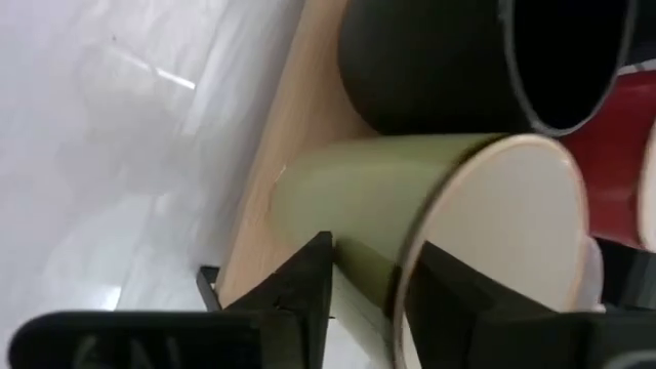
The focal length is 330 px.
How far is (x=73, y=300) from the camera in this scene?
0.18m

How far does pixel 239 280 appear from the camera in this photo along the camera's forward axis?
18.2 centimetres

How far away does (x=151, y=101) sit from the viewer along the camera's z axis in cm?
18.6

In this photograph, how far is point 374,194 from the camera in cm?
10.0

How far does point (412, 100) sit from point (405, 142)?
0.105 ft

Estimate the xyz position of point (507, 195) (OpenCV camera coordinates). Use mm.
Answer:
(65, 3, 121)

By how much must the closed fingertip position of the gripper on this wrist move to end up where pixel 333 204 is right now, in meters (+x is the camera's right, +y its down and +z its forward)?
(-0.009, -0.012, 0.009)

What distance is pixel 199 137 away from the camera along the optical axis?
0.666ft

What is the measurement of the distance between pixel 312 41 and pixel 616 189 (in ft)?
0.54

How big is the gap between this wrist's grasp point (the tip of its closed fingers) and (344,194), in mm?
18

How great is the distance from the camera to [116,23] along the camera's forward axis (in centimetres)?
17.2

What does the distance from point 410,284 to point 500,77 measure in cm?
6.9

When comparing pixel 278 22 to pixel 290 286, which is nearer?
pixel 290 286

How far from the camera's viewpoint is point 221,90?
20.5 cm

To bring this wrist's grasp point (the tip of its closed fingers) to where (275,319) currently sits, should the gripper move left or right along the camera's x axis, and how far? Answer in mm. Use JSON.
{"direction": "left", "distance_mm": 17}

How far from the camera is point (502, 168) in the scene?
0.375 ft

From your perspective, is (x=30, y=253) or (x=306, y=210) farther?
(x=30, y=253)

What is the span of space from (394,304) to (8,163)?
0.641 ft

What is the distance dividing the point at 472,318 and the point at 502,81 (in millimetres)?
76

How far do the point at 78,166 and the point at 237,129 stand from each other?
3.46 inches

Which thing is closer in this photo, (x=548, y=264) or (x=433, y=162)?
(x=433, y=162)

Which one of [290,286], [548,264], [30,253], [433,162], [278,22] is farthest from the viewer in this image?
[278,22]

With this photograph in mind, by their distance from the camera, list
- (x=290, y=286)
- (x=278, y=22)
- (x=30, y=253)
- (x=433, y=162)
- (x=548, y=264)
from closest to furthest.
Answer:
(x=290, y=286), (x=433, y=162), (x=548, y=264), (x=30, y=253), (x=278, y=22)

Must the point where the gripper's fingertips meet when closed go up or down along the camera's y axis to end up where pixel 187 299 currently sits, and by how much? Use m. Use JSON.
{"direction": "down", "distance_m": 0.056}

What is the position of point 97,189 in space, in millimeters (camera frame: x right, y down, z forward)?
(-128, 1, 181)

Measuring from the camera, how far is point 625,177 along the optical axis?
14.7 centimetres

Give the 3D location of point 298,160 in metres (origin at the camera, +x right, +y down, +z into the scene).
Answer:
(-0.017, -0.014, 0.178)
